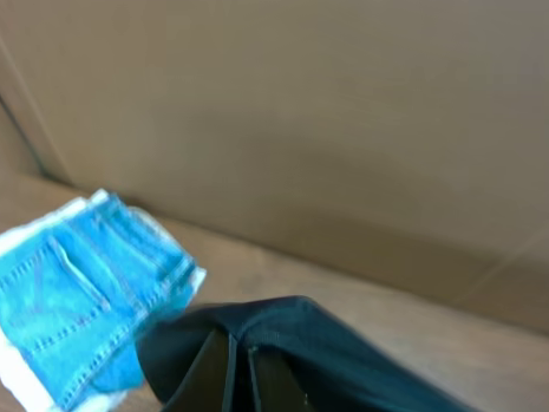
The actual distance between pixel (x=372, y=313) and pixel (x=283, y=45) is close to 419 mm.
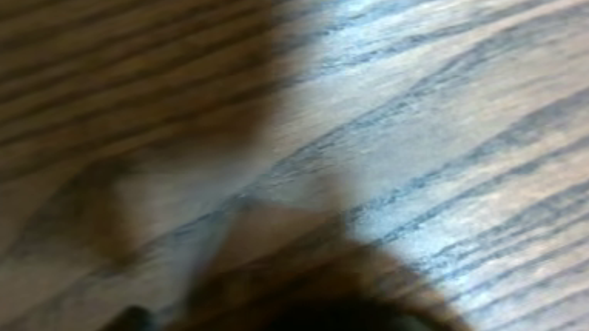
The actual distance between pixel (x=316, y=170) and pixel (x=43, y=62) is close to 55 mm.
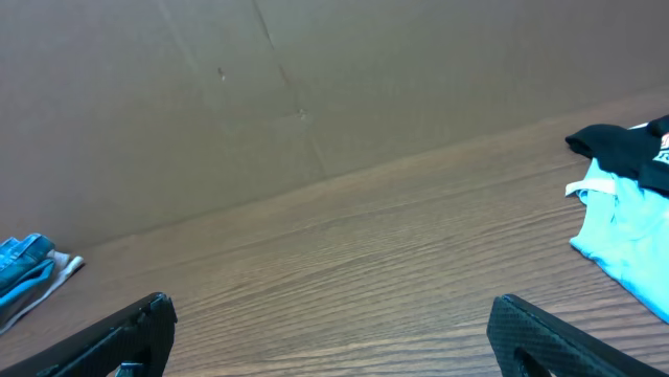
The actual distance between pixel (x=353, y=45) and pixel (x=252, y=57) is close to 165 mm.
